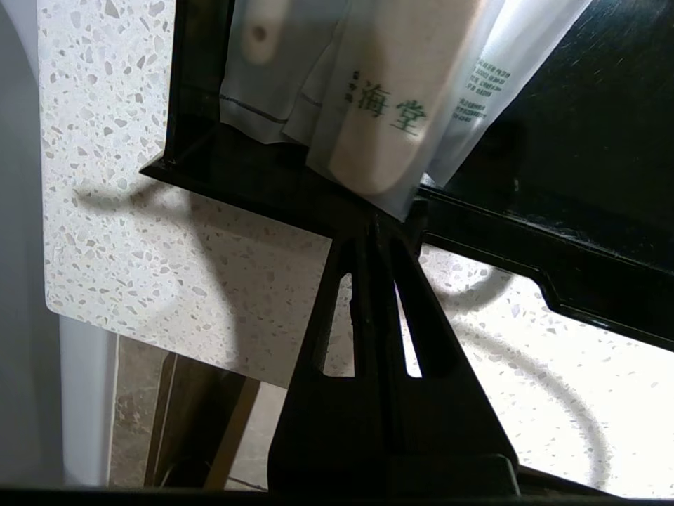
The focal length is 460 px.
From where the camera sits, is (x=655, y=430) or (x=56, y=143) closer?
(x=56, y=143)

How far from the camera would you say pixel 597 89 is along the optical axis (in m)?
0.14

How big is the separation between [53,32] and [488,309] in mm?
196

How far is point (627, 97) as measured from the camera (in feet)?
0.47

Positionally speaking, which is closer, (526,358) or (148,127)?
(148,127)

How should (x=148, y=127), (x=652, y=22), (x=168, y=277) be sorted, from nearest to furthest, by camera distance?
(x=652, y=22) < (x=148, y=127) < (x=168, y=277)

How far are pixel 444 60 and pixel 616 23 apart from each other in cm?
5.9

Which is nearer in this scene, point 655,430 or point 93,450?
point 655,430

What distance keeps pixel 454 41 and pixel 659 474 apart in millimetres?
250

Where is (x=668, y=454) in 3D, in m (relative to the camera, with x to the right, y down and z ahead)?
(0.166, 0.101, 0.230)

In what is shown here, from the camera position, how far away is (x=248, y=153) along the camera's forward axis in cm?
15.0

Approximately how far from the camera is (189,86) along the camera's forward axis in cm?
12.6

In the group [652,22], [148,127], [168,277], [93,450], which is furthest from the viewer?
[93,450]

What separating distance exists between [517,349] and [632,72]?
119 millimetres

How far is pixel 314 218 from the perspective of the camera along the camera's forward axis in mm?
132

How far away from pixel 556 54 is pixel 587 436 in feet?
0.61

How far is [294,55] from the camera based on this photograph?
13.9cm

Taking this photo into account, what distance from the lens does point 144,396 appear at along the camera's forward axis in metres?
0.66

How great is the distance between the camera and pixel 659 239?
0.546 ft

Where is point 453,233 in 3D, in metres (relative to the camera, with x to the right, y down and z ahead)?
(0.037, -0.006, 0.146)

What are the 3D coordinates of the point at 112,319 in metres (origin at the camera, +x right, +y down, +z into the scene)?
(-0.111, 0.033, 0.226)

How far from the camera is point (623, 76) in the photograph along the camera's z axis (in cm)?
14.1
